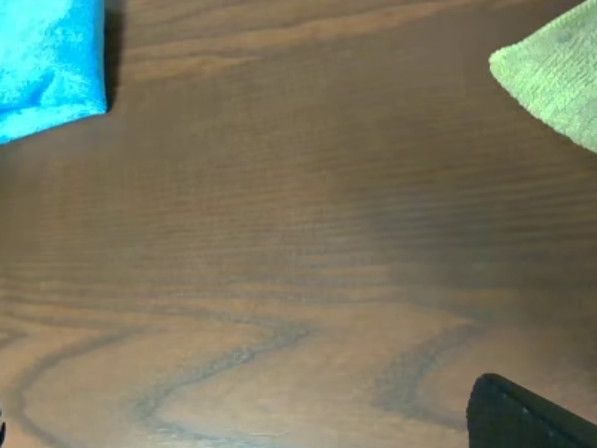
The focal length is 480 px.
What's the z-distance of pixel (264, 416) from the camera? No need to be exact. 10 in
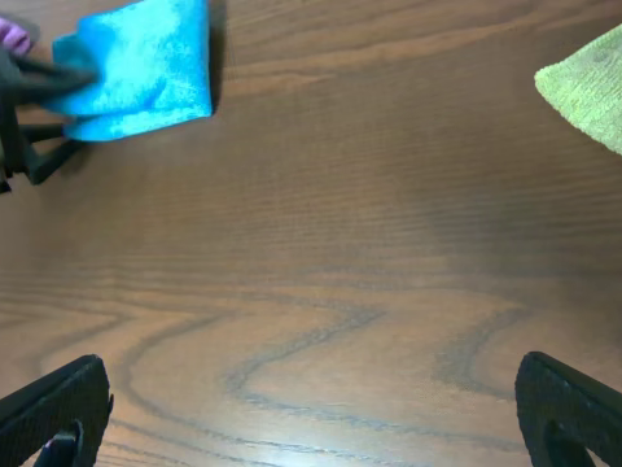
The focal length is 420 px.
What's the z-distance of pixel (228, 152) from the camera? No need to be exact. 13 in
